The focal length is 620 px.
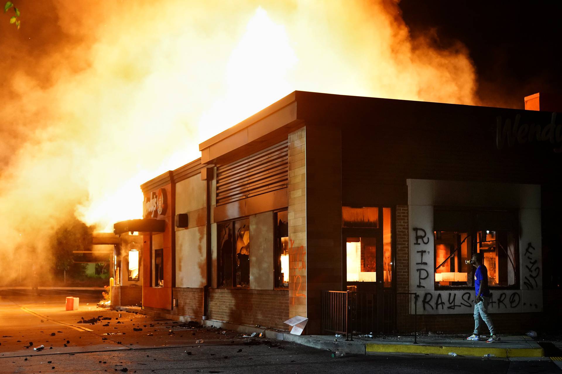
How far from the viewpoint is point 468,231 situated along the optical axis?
51.1ft

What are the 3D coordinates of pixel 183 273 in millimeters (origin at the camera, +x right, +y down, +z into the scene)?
(-3558, 3158, 22719)

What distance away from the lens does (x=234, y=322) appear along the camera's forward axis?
18.2 m

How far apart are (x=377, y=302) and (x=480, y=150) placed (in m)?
5.13

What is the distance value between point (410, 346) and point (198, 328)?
8644 mm

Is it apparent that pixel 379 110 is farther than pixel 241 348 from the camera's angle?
Yes

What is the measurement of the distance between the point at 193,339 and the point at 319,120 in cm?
612

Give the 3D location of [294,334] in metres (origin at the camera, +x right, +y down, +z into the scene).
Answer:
(0.30, 3.34, 14.04)

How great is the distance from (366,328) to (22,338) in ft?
27.7

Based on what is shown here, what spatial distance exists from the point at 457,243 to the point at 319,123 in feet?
15.2

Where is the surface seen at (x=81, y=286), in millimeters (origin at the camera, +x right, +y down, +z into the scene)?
(-22031, 11040, 68938)

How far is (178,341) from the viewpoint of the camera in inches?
571

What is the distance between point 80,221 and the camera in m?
55.9

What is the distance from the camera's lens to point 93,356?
1195cm

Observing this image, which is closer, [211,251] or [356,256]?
[356,256]

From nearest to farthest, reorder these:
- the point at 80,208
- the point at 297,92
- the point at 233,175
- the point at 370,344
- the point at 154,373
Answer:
the point at 154,373 → the point at 370,344 → the point at 297,92 → the point at 233,175 → the point at 80,208

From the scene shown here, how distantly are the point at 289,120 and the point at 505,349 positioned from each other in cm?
674

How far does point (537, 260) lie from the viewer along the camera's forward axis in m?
15.9

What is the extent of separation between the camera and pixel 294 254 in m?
14.8

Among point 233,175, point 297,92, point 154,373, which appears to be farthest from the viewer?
point 233,175

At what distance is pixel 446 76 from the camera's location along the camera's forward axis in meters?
25.2

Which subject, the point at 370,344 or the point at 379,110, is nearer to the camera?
the point at 370,344

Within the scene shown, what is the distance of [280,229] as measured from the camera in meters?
16.2
